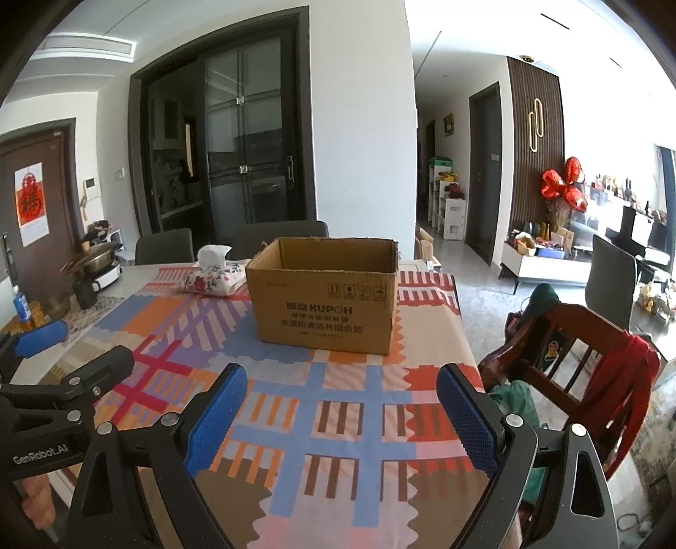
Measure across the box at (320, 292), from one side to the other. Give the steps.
True size ≈ 20.7 cm
Edge pixels: (317, 348), (324, 238)
Size in the image = sqrt((324 - 317)^2 + (348 - 238)^2) = 110 px
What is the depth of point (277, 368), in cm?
39.8
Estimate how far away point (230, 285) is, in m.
0.61
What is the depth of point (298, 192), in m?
1.57
